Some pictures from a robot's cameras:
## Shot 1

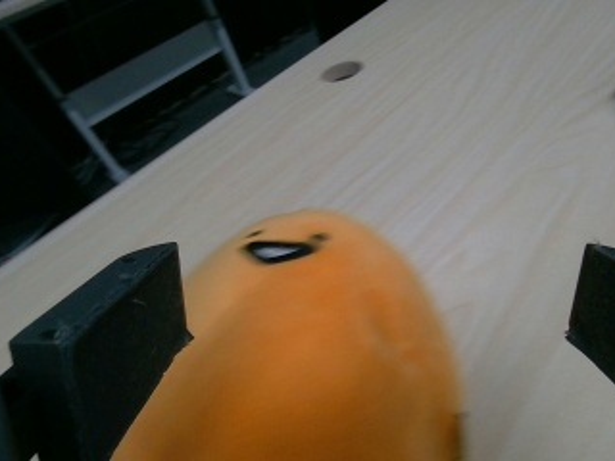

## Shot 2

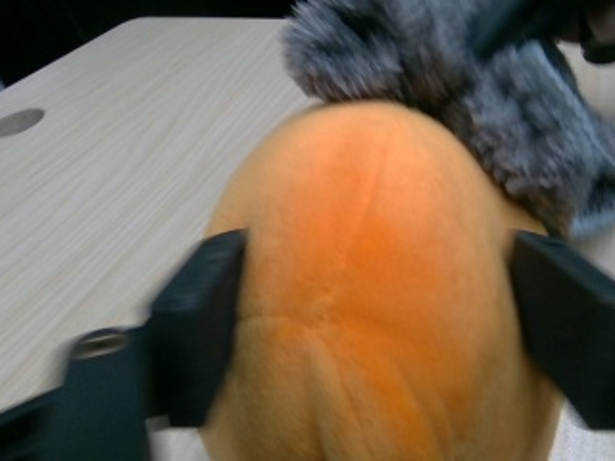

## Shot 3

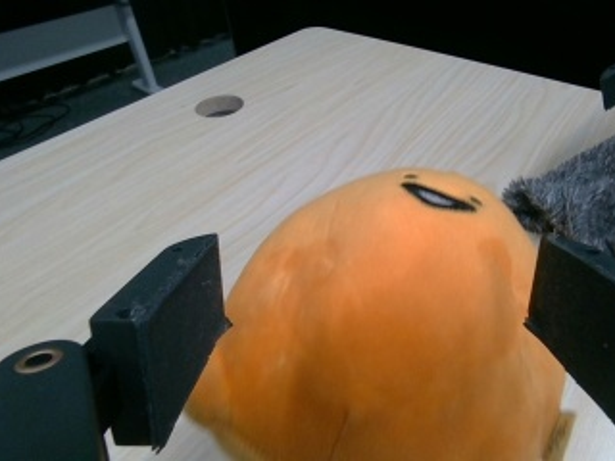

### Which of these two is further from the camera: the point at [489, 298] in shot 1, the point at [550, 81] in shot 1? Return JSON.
{"value": "point at [550, 81] in shot 1"}

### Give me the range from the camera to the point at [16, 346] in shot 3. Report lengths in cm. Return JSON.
{"value_cm": 24.4}

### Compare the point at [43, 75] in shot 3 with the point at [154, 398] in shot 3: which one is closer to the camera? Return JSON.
{"value": "point at [154, 398] in shot 3"}

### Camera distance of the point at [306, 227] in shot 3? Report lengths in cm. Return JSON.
{"value_cm": 12.3}

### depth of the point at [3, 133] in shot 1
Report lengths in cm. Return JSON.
{"value_cm": 144.1}

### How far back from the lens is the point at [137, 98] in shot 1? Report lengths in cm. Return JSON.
{"value_cm": 200.9}

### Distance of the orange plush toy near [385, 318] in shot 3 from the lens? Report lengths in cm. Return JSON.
{"value_cm": 9.4}

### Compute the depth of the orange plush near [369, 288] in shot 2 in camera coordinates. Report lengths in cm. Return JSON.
{"value_cm": 7.6}

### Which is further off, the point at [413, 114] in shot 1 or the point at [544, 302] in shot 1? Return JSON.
{"value": "point at [413, 114] in shot 1"}

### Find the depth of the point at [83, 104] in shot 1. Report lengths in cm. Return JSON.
{"value_cm": 185.2}

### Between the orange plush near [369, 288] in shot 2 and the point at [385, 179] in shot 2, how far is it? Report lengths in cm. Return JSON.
{"value_cm": 2.2}

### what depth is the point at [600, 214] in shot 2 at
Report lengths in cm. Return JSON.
{"value_cm": 12.3}

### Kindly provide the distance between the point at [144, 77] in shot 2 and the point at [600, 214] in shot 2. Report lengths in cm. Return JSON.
{"value_cm": 41.9}

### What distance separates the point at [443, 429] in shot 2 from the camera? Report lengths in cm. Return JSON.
{"value_cm": 6.9}

